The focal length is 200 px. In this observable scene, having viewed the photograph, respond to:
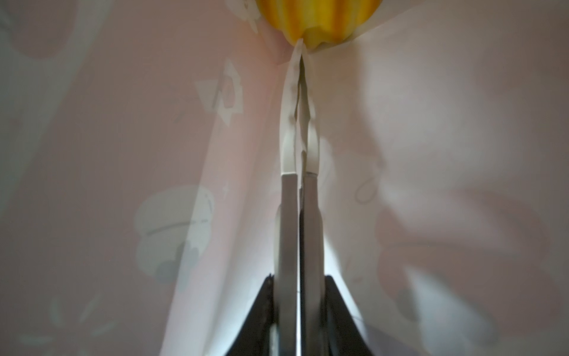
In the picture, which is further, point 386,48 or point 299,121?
point 386,48

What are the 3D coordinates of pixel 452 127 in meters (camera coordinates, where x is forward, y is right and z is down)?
(0.111, 0.086, -0.023)

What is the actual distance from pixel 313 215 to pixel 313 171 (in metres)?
0.020

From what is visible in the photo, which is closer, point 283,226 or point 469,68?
point 283,226

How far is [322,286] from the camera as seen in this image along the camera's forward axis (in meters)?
0.082

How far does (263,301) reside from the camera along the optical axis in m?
0.076

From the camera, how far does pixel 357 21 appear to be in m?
0.139

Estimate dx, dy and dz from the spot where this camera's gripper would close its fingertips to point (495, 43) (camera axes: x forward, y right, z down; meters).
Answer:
(0.008, 0.103, -0.113)

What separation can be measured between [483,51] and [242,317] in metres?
0.211

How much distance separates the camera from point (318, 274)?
83 millimetres

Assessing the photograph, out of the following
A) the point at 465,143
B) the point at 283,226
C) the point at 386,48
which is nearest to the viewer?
the point at 283,226

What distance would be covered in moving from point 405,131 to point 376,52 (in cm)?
5.8

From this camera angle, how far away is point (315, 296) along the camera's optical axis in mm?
79

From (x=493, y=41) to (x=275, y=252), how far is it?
0.148 meters

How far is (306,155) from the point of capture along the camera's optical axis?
0.098 metres

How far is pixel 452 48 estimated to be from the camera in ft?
0.368

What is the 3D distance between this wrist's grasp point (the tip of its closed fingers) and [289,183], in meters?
0.046

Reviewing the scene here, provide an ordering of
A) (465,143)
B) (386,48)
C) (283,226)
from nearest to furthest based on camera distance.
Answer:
(283,226) < (465,143) < (386,48)

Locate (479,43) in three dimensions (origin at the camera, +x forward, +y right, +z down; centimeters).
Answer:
(10.6, 9.7, -6.5)

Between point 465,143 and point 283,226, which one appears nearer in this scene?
point 283,226

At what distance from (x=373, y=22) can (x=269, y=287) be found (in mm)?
167

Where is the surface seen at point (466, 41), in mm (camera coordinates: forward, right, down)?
(109, 93, -67)

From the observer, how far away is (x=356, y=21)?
139 mm

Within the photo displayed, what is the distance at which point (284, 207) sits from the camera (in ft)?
0.295

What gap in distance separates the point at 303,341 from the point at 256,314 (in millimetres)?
20
